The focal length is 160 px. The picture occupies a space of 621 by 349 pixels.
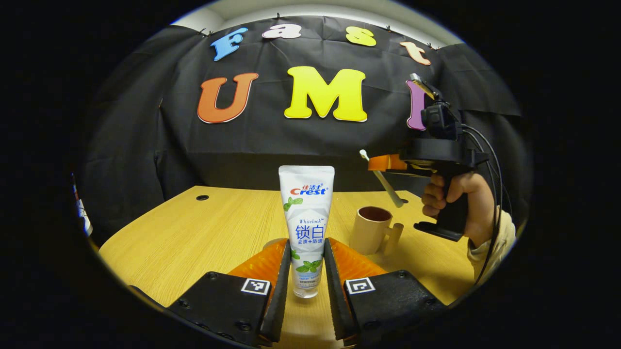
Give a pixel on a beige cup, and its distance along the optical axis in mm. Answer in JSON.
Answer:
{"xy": [371, 228], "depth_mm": 252}

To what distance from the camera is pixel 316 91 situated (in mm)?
540

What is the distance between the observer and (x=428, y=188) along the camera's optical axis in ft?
0.565

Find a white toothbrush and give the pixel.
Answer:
[383,180]

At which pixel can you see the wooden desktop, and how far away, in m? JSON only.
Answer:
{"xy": [194, 237], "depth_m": 0.269}

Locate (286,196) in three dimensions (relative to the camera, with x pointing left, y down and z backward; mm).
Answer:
(14, 15, -110)

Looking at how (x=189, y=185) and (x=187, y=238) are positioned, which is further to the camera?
(x=189, y=185)

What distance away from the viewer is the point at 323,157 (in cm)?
60.5

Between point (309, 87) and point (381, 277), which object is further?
point (309, 87)

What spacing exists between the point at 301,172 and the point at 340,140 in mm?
529

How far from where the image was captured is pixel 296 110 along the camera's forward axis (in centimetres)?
55.7

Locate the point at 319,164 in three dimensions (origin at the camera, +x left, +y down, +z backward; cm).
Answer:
(-5.1, -6.1, -61.0)

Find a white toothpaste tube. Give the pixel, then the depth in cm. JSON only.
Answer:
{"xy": [305, 228], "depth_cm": 11.5}

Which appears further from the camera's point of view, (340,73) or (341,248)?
(340,73)

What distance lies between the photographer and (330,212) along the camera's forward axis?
1.555 feet

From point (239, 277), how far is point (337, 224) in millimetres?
368

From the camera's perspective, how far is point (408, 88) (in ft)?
1.734

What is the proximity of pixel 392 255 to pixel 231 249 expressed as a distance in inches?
13.71

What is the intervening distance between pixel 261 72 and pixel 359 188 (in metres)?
0.736

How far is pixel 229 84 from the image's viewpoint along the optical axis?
0.503m

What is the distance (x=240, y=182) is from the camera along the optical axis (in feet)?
1.984
